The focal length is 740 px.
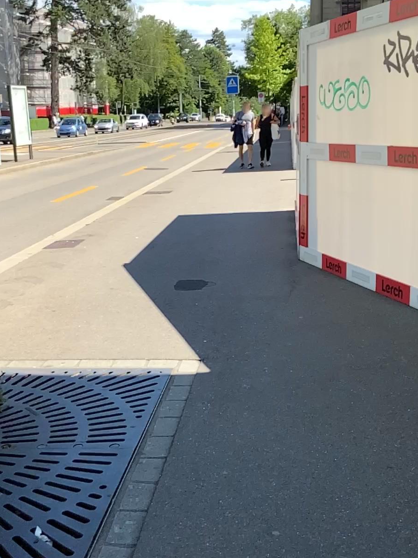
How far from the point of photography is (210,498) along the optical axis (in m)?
2.80

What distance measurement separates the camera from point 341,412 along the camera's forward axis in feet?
11.6

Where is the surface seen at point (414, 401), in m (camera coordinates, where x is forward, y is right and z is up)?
(3.61, 1.00, -0.60)

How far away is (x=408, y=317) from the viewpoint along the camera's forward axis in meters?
4.96

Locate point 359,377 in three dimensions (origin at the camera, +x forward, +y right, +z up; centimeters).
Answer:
(397, 81, -53)

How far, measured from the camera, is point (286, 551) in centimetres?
244

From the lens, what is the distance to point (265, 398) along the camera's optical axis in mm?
3779

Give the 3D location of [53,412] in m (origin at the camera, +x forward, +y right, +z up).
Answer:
(3.79, -0.80, -0.68)

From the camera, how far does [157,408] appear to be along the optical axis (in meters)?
3.76

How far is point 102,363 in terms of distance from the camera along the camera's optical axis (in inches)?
173

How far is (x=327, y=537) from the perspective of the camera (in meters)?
2.51

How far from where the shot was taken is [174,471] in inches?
120
